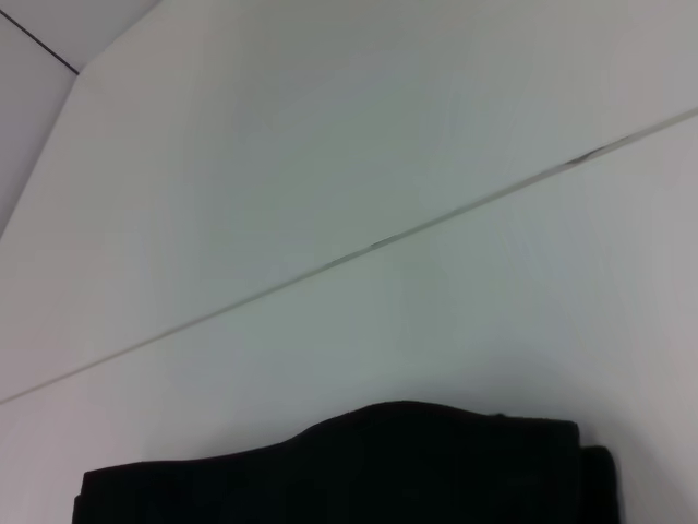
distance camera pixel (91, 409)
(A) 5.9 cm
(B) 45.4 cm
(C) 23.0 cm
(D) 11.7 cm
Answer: B
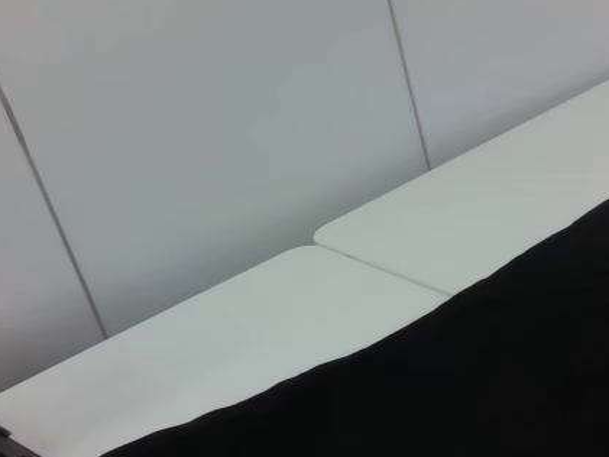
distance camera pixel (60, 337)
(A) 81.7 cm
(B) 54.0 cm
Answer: A
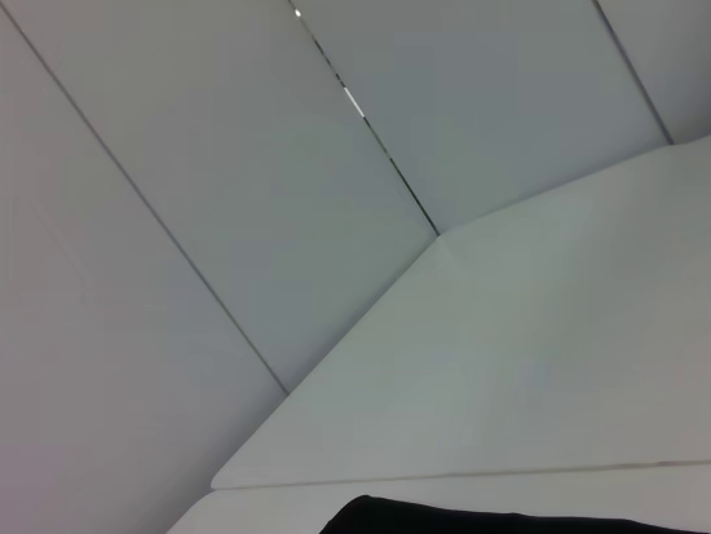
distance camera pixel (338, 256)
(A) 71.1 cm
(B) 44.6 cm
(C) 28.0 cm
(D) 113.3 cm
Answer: D
